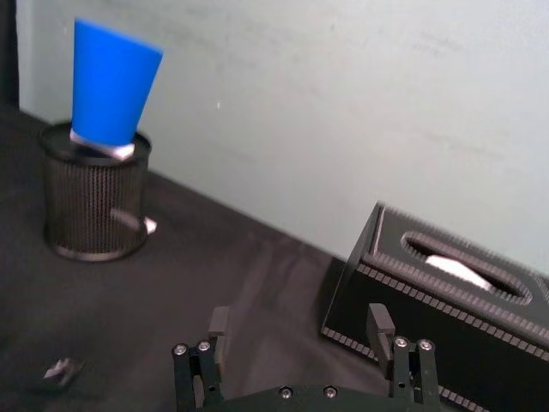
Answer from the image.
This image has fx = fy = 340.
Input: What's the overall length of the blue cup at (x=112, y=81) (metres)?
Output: 0.087 metres
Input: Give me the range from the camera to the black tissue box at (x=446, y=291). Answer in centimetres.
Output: 25.1 centimetres
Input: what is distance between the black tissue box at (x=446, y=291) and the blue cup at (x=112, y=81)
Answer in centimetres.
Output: 28.9 centimetres
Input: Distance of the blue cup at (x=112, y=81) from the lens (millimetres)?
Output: 240 millimetres
